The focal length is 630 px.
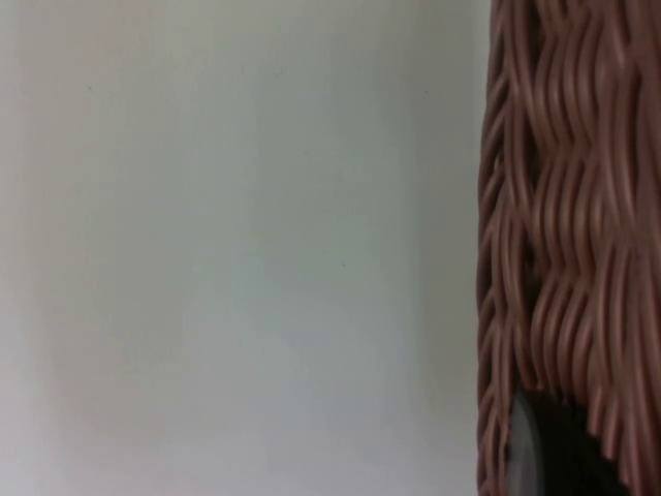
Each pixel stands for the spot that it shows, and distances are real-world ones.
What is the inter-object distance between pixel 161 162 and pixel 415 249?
0.133m

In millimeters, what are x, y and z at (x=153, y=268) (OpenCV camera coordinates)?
(-77, 4, 269)

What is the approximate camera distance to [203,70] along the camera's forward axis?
0.907 feet

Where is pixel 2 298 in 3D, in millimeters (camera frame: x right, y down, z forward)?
(-127, 15, 245)

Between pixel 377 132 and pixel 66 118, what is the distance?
142 mm

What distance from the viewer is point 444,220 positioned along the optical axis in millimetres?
334

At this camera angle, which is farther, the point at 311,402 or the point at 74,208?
the point at 311,402

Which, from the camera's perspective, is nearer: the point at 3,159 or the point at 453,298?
the point at 3,159

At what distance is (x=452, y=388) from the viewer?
0.337 m

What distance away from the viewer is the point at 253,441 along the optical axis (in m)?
0.289

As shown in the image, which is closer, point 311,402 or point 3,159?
point 3,159

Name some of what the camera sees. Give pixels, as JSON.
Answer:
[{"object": "woven wall", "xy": [568, 207]}]

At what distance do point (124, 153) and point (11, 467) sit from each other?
0.430 ft

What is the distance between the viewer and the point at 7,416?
24.6 cm

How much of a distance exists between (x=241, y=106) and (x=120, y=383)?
13.0cm

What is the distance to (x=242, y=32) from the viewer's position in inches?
11.17

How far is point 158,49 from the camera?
268 millimetres

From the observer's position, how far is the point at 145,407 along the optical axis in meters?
0.268
